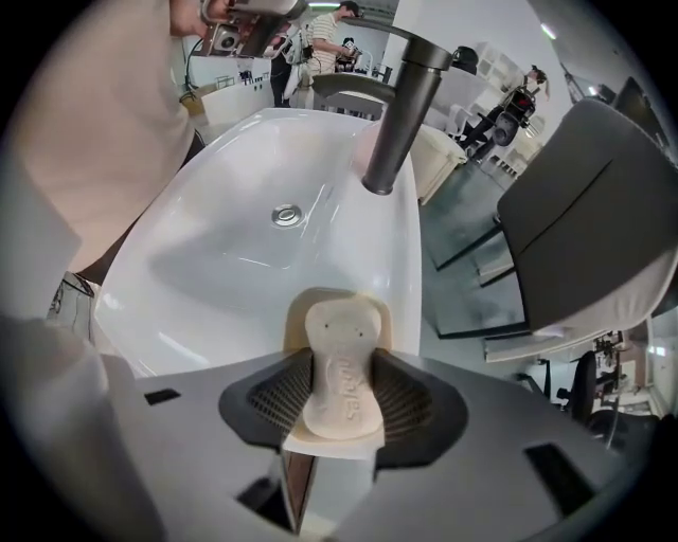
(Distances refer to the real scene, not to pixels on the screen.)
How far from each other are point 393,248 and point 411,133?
128mm

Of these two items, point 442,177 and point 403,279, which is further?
point 442,177

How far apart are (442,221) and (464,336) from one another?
0.744 meters

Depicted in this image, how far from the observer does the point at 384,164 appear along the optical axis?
0.551 ft

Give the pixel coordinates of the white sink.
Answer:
[211, 265]

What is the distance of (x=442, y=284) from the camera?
721 mm

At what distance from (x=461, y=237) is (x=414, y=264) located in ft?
3.370

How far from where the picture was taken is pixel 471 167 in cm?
152.1

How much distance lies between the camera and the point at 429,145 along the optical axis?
1.945ft

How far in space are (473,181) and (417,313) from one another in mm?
2092

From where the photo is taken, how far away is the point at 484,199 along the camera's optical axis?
1216 millimetres

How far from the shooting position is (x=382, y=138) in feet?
0.476

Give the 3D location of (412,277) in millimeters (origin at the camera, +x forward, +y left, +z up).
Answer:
(162, -74, -7)

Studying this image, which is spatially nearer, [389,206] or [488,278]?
[389,206]

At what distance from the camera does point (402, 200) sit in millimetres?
204

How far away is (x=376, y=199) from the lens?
202mm

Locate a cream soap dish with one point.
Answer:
(385, 326)

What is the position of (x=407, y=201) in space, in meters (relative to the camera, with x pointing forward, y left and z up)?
(0.204, -0.090, 0.098)

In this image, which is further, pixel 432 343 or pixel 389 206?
pixel 432 343
